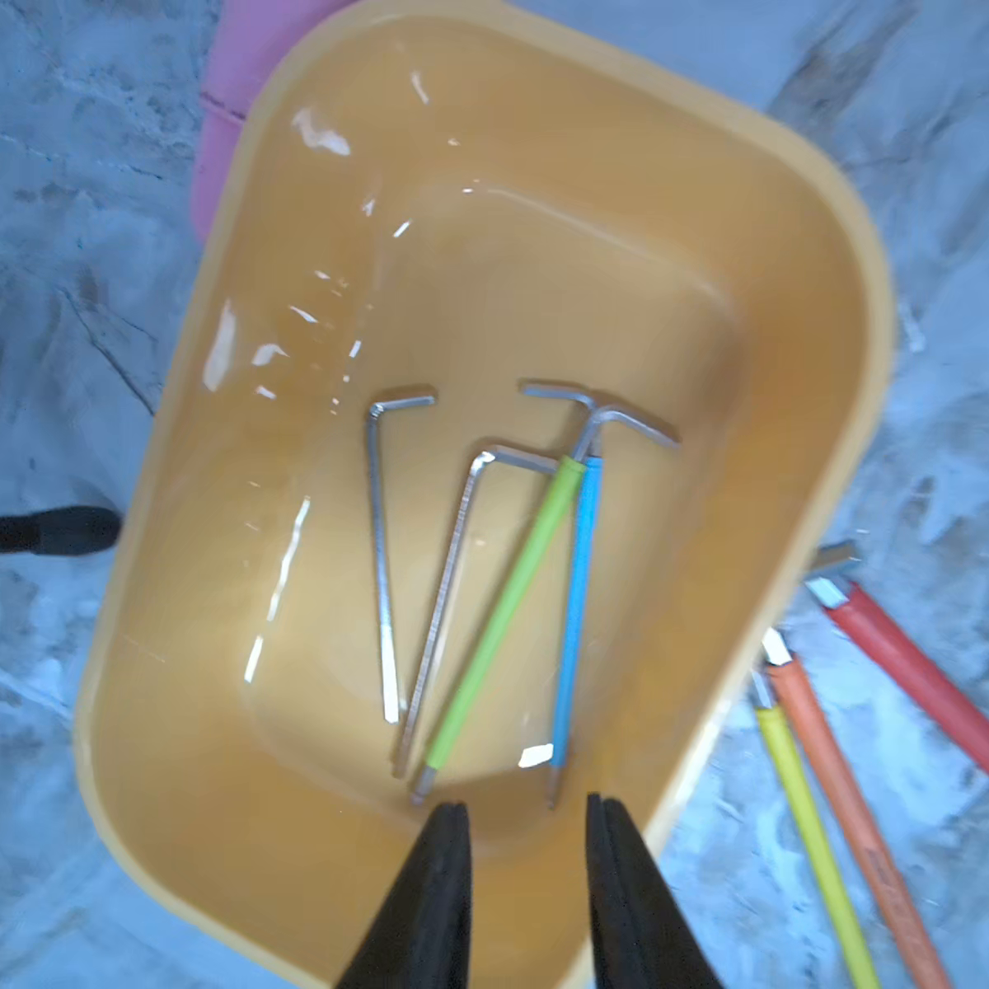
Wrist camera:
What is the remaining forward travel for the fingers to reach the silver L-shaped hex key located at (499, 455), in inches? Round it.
I'd say 5 inches.
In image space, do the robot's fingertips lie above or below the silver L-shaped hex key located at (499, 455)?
The robot's fingertips appear below the silver L-shaped hex key located at (499, 455) in the picture.
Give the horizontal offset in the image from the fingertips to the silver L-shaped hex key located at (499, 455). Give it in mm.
Close to 11 millimetres left.
